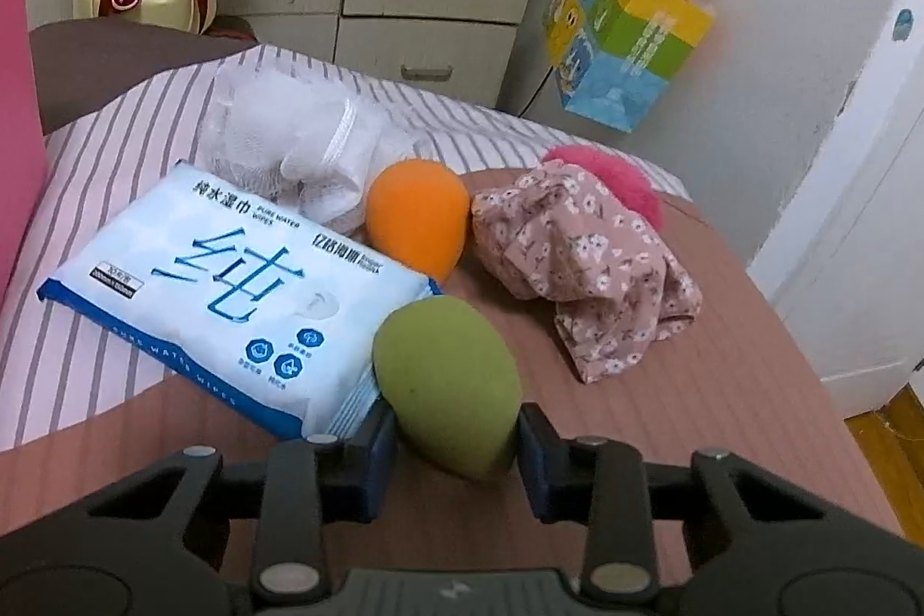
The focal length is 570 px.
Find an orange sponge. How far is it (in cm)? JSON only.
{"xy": [419, 218], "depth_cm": 19.9}
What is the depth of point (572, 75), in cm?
64.5
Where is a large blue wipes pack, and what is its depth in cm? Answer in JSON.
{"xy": [234, 298], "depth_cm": 16.6}
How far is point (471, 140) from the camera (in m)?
0.311
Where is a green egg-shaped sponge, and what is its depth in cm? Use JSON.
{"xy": [446, 381], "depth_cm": 13.8}
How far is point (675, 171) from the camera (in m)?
0.660
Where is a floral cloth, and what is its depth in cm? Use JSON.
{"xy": [585, 264], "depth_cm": 17.1}
